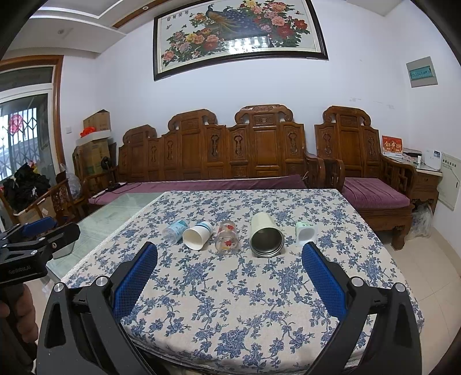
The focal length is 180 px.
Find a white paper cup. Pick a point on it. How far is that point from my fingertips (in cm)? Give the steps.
Where the fingertips would meet: pixel (230, 243), depth: about 12.9 cm
White paper cup: pixel (196, 236), depth: about 49.7 cm
Ahead = object depth - fingertip depth = 49.7 - 12.9 = 36.8 cm
Right of the fingertips: about -9.8 cm
Down from the fingertips: about 8.4 cm
Distance = sqrt(ahead^2 + right^2 + down^2) = sqrt(36.8^2 + (-9.8)^2 + 8.4^2) = 39.0 cm
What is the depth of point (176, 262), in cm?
45.4
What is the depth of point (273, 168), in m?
1.50
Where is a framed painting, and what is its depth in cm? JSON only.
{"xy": [209, 43], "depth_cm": 130.9}
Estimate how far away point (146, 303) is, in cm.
31.1
